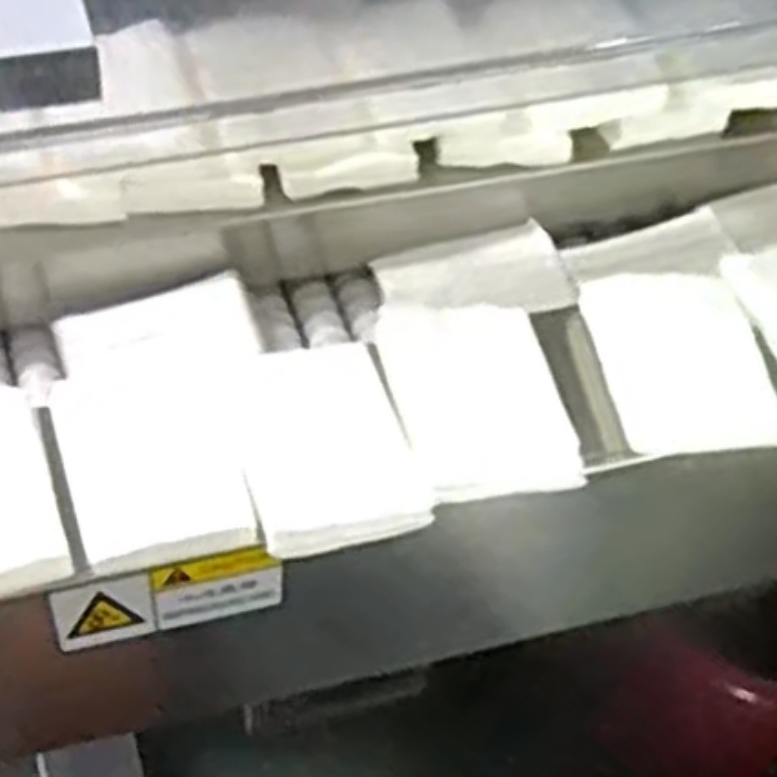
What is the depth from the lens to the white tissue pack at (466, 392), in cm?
54.9
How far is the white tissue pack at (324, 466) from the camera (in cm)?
54.2
